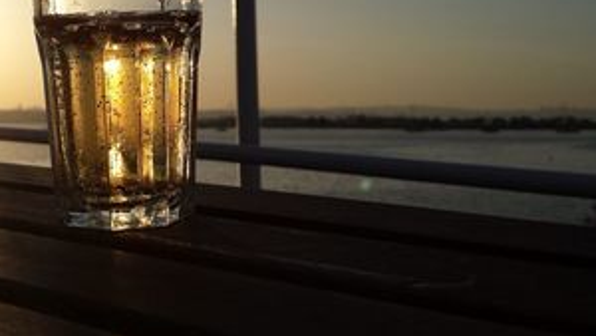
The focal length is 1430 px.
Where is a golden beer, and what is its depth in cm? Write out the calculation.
Location: (122, 112)
Endpoints: (116, 12), (126, 225)
Span in pixels = √((126 - 116)² + (225 - 12)²) = 213 px
Physical span ≈ 8.9 cm
Distance from the camera = focal length × physical span / span in pixels = 1430 × 8.9 / 213 = 59.8 cm
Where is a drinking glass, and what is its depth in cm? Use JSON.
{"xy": [120, 28], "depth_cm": 59.4}
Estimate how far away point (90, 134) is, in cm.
59.6
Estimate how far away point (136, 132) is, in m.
0.590
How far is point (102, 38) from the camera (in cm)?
59.6
